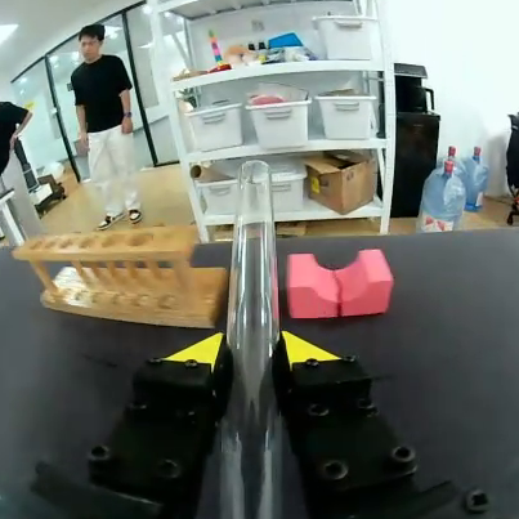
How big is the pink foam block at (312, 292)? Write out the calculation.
Actual size ~ 5.2 cm
Endpoints: (312, 255), (312, 317)
Size in the image = 317 - 255 = 62 px
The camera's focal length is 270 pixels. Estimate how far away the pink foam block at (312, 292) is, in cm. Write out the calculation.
Depth = focal length * actual size / size in the image = 270 * 5.2 / 62 = 22.6 cm
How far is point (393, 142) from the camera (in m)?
1.25
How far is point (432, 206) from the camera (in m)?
1.29
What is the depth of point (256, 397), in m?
0.10
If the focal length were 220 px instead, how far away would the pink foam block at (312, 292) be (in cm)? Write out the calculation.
Depth = focal length * actual size / size in the image = 220 * 5.2 / 62 = 18.5 cm
